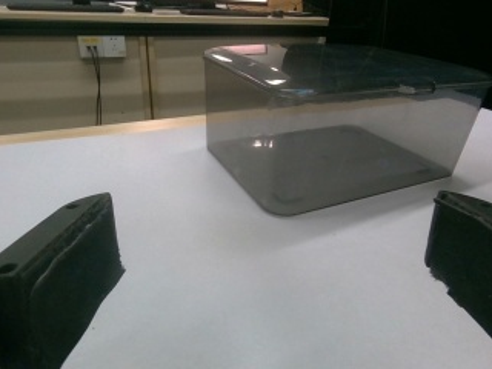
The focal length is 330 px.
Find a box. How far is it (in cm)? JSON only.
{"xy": [343, 125], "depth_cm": 23.6}
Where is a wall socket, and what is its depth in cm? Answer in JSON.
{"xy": [103, 46], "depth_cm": 128.0}
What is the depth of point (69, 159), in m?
0.332
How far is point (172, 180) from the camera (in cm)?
30.6
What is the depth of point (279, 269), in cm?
21.2
